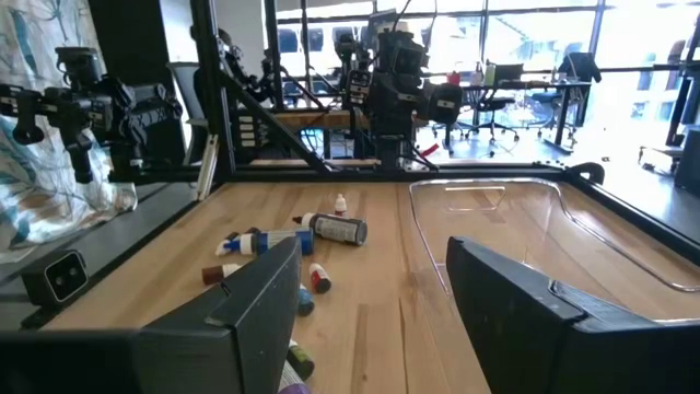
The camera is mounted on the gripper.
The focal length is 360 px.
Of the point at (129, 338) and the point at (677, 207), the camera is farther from the point at (677, 207).
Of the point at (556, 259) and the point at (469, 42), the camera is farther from the point at (469, 42).
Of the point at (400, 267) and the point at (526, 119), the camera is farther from the point at (526, 119).
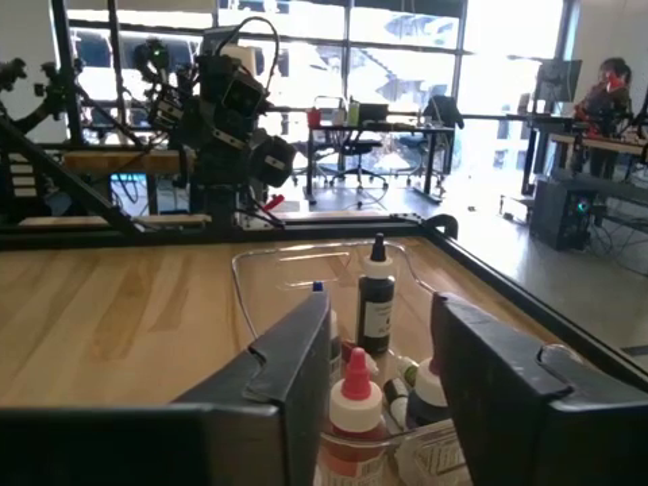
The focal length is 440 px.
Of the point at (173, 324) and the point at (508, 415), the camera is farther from the point at (173, 324).
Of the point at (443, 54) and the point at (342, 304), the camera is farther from the point at (443, 54).
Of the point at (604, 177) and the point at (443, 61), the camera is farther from the point at (443, 61).
